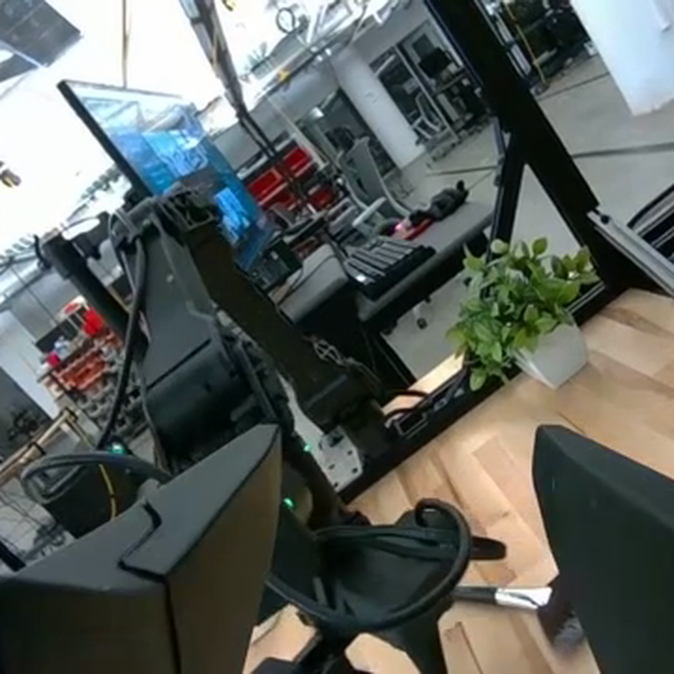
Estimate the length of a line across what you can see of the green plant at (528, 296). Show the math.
Real size ~ 16.0 cm
Endpoints: (448, 332), (592, 268)
Size in the image = sqrt((592 - 448)**2 + (332 - 268)**2) = 158 px
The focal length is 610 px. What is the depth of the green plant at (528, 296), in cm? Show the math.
Distance = focal length * real size / size in the image = 610 * 16.0 / 158 = 61.8 cm
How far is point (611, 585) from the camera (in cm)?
8.1
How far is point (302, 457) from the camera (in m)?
0.356
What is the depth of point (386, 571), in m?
0.328
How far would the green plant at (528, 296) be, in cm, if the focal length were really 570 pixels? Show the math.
Distance = focal length * real size / size in the image = 570 * 16.0 / 158 = 57.7 cm
